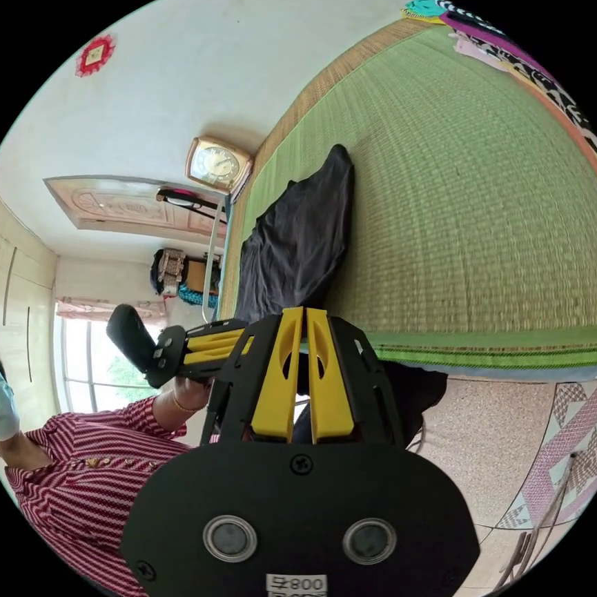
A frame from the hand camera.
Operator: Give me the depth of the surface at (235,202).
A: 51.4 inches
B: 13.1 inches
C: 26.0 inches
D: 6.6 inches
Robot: A
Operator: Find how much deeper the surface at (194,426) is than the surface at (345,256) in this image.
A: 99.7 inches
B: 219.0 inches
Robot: A
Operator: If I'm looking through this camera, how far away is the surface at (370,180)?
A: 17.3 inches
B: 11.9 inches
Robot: B
